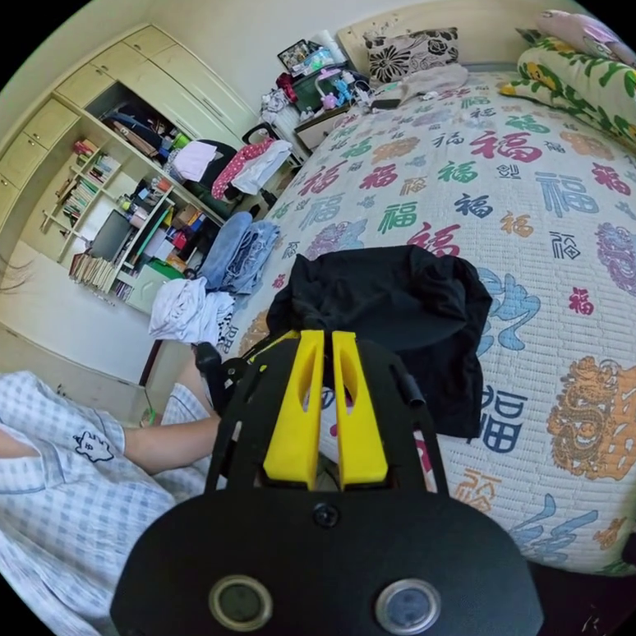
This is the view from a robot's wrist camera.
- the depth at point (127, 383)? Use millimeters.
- Approximately 2373 millimeters
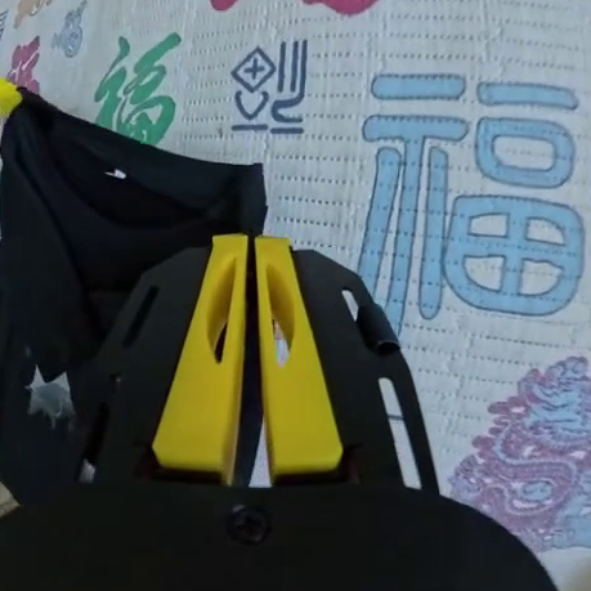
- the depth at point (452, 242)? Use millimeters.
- Approximately 210 millimeters
